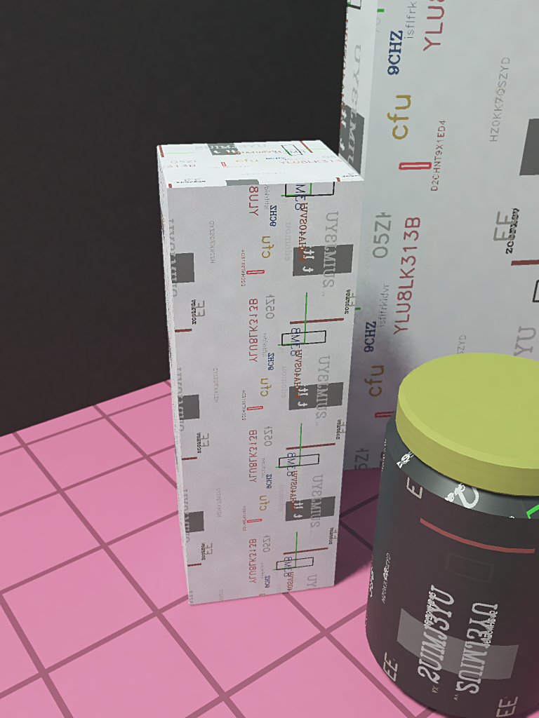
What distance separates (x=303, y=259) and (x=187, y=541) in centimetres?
14.2

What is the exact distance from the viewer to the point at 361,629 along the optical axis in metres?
0.343

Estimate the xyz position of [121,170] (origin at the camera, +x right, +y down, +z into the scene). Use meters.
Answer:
(-0.091, -0.116, 0.453)

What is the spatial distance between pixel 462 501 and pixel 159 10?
333 millimetres

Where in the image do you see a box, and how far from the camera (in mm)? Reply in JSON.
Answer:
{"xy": [259, 357], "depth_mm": 296}

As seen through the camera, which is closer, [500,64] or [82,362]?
[500,64]

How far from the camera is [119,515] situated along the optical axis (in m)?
0.410

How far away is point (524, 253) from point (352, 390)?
119 mm

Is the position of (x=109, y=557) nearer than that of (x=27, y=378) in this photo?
Yes

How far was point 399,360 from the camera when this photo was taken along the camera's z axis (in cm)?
41.6

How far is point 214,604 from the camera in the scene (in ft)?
1.164

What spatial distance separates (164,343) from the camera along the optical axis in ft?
1.726

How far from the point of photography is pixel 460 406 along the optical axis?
0.887 feet

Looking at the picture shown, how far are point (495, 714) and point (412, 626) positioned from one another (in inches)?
2.02

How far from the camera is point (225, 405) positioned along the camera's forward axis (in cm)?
30.4

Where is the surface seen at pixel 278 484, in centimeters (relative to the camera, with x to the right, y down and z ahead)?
(0.4, 5.6, 32.9)

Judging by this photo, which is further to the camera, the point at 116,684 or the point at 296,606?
the point at 296,606

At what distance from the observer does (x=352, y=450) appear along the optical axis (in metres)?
0.442
